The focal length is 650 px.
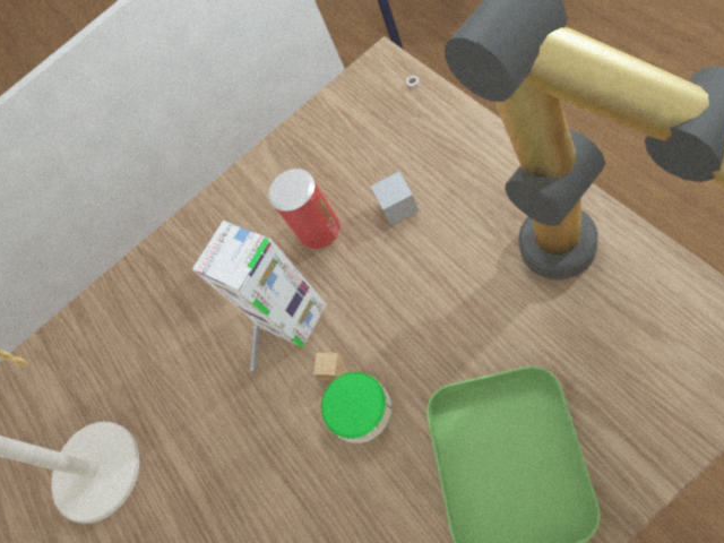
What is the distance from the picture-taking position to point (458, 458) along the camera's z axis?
77.1 cm

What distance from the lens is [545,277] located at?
0.836 m

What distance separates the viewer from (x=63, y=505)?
883 millimetres

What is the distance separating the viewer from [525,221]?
0.848 m

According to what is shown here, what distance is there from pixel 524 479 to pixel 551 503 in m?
0.038

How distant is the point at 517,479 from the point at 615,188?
1.113m

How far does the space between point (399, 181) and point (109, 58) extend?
591mm

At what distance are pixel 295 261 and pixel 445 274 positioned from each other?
0.227m

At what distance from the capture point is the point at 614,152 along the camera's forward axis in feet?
5.564

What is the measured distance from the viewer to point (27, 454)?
77.4 cm

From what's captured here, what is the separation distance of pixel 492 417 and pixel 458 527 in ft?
0.432

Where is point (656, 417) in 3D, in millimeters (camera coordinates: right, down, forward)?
(330, 164, 733)

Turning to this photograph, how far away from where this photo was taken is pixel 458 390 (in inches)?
31.76

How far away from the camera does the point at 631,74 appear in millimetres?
570

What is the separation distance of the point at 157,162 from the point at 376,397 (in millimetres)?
785

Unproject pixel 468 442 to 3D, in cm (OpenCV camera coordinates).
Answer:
(12.8, 20.5, 77.6)

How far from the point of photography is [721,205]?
155.5 cm

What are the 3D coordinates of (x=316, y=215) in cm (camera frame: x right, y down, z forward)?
(-6.3, -7.7, 88.9)
